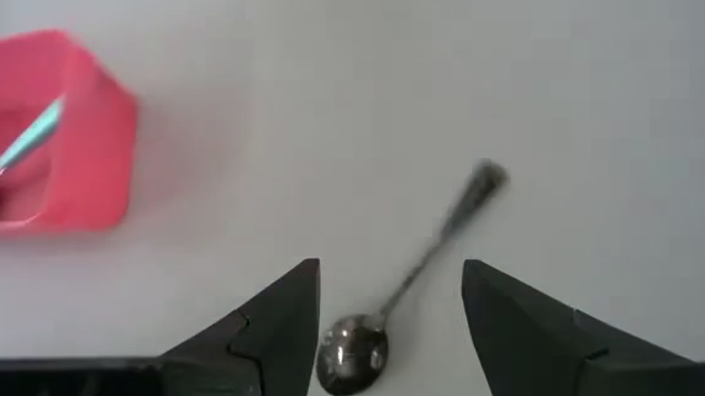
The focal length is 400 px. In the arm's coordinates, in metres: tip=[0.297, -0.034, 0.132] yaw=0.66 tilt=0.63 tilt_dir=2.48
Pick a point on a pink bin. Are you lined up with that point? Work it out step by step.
Pink bin: pixel (61, 194)
Going straight down, the gripper lands at: (414, 294)
Offset right in the image ≈ -0.195 m
Offset up in the image ≈ 0.055 m
Image right, in the arm's axes = (cos(yaw), sin(yaw)) = (cos(0.66), sin(0.66)) = (0.790, 0.613)
Image up, in the arm's axes = (-sin(yaw), cos(yaw)) = (-0.613, 0.790)
Move = offset right · image right + offset up · image up = -0.195 · (0.790, 0.613) + 0.055 · (-0.613, 0.790) = (-0.188, -0.076) m
Goal = tip + move = (0.297, -0.034) + (-0.188, -0.076) = (0.109, -0.110) m
Length of the move = √((-0.188)² + (-0.076)²) = 0.203 m
Lined up (within 0.02 m)? 0.203 ≥ 0.02, so no
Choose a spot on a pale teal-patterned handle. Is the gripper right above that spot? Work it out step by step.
Pale teal-patterned handle: pixel (41, 127)
Going straight down, the gripper lands at: (414, 294)
Offset right in the image ≈ -0.255 m
Offset up in the image ≈ 0.115 m
Image right, in the arm's axes = (cos(yaw), sin(yaw)) = (cos(0.66), sin(0.66)) = (0.790, 0.613)
Image up, in the arm's axes = (-sin(yaw), cos(yaw)) = (-0.613, 0.790)
Move = offset right · image right + offset up · image up = -0.255 · (0.790, 0.613) + 0.115 · (-0.613, 0.790) = (-0.272, -0.065) m
Goal = tip + move = (0.297, -0.034) + (-0.272, -0.065) = (0.025, -0.099) m
Length of the move = √((-0.272)² + (-0.065)²) = 0.280 m
Lined up (within 0.02 m)? 0.280 ≥ 0.02, so no
